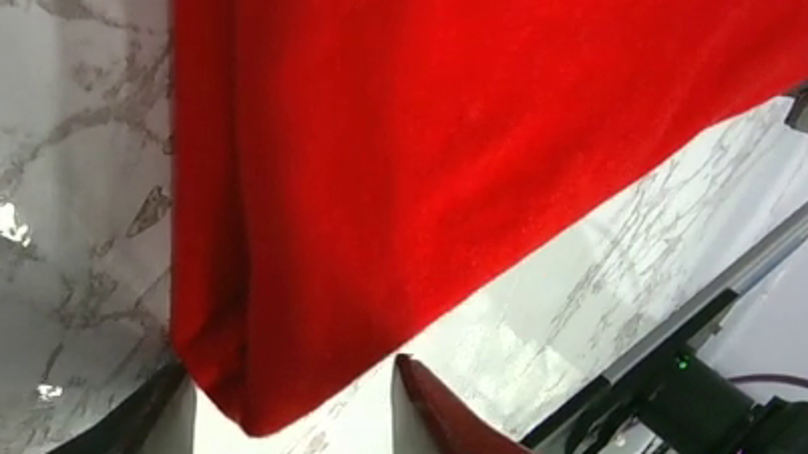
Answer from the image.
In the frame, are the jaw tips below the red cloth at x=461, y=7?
Yep.
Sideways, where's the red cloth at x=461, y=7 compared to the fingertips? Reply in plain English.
Measured left/right from the fingertips, the red cloth at x=461, y=7 sits 1.0 inches to the right.
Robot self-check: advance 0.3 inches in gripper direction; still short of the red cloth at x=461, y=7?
yep
